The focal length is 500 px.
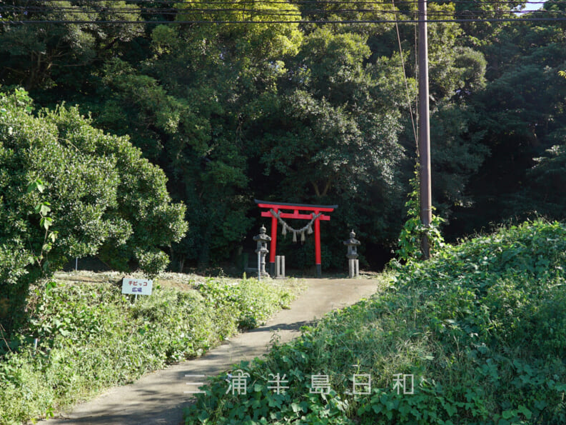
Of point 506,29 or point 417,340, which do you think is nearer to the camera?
point 417,340

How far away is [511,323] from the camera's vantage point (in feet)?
21.4

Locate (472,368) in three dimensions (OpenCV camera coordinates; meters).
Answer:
(2.22, 1.82, 5.91)

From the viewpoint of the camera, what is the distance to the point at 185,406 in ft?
21.8

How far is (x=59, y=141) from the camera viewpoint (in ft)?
27.4

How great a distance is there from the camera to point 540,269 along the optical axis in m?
7.78

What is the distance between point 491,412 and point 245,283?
799 cm

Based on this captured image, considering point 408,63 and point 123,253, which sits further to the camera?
point 408,63

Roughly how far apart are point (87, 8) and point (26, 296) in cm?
1241

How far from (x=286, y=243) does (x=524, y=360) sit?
57.6 feet

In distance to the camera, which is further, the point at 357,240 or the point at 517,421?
the point at 357,240

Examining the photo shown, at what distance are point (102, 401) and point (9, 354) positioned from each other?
1503 millimetres

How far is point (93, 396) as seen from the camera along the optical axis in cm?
714

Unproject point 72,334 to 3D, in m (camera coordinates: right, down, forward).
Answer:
(-3.30, 1.90, 8.09)

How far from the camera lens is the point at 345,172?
2093 cm

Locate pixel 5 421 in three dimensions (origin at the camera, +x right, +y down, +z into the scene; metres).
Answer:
(-3.27, 2.46, 6.17)

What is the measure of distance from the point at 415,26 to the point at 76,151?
61.0 feet

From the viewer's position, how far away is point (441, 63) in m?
23.0

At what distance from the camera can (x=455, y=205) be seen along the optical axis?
24572 mm

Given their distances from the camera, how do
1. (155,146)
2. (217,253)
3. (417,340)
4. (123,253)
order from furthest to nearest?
1. (217,253)
2. (155,146)
3. (123,253)
4. (417,340)

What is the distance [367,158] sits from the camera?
68.7ft

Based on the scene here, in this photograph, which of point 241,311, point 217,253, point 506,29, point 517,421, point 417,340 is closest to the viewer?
point 517,421

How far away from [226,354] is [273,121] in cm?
1473
